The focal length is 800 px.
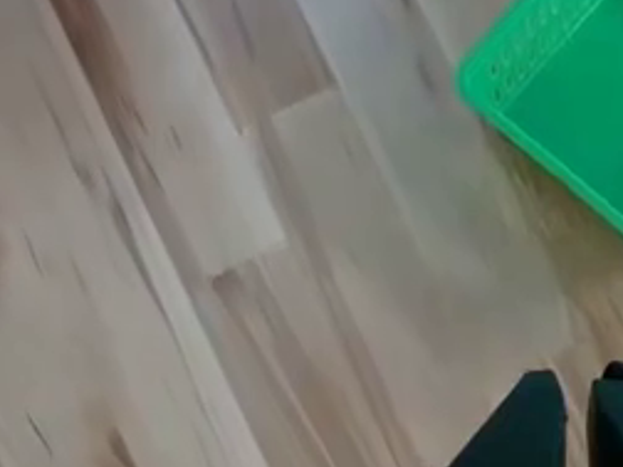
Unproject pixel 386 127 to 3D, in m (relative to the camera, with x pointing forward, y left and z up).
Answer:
(0.327, -0.031, 0.043)

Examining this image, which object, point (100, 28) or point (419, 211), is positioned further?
point (100, 28)

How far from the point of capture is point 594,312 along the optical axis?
0.304 meters

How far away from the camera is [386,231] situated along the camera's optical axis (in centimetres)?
32.2

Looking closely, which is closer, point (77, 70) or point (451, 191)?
point (451, 191)

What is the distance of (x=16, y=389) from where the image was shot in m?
0.334

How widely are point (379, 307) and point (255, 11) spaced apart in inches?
5.14

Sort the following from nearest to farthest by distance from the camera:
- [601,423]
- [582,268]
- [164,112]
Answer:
[601,423]
[582,268]
[164,112]

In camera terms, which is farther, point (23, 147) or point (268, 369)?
point (23, 147)

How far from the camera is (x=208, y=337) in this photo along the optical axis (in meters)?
0.326

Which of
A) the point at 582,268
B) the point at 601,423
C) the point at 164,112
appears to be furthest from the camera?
the point at 164,112

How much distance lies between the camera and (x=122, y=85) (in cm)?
34.6

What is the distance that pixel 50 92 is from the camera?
350 mm

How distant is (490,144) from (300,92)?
0.260ft

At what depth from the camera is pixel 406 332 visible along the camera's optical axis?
315 mm

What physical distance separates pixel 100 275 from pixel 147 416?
57 millimetres

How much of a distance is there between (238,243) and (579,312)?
0.137 meters

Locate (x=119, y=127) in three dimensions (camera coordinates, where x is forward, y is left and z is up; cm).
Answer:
(34.4, 7.2, 4.1)

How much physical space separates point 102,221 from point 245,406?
9.1cm

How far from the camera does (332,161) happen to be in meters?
0.329

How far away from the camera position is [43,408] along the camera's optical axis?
1.088 feet

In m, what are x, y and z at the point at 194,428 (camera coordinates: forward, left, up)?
(0.322, 0.043, -0.075)

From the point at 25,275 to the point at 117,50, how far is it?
95 millimetres
